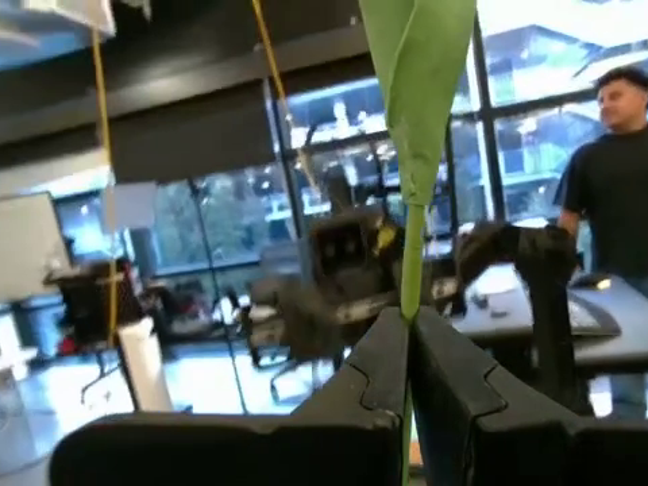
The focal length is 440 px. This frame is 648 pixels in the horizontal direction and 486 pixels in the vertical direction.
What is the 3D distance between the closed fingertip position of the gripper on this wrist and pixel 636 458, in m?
0.076

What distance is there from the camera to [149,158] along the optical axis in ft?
12.088

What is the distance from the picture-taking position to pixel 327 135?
3264mm

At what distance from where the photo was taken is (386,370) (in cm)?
6.8

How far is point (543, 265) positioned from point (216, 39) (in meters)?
3.359

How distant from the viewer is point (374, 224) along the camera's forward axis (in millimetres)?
360

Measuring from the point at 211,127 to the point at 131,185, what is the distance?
0.742m

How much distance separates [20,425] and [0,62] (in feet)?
9.155

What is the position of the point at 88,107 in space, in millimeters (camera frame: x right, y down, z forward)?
(-1867, -1084, 3693)

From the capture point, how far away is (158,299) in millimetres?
2425

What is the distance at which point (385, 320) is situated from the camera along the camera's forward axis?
0.298 feet

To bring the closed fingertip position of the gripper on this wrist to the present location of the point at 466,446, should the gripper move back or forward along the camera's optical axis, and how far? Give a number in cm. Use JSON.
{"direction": "back", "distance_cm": 4.6}

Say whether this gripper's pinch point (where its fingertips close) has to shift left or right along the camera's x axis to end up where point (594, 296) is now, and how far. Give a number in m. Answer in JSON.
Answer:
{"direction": "right", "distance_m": 0.768}

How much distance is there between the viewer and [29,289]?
12.565 feet

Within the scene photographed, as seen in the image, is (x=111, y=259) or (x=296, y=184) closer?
(x=111, y=259)

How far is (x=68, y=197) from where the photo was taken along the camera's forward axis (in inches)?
154.53

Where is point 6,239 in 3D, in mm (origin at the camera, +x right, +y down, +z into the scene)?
(-2559, -26, 3800)

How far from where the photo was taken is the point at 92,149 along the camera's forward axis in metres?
3.782

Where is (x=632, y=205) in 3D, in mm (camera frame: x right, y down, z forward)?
(1109, -134, 1457)

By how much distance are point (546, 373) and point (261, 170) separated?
122.55 inches

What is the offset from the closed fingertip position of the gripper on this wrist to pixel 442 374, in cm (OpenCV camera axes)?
(-0.2, 0.1, -3.9)

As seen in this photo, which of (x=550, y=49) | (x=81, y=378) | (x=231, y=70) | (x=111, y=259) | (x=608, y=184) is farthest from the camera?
(x=81, y=378)

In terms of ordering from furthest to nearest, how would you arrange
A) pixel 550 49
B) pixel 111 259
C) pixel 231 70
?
pixel 231 70, pixel 550 49, pixel 111 259

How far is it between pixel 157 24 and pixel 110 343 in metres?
2.415

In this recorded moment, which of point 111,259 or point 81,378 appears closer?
point 111,259

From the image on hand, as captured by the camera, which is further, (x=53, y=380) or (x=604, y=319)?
(x=53, y=380)

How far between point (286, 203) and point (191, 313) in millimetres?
1245
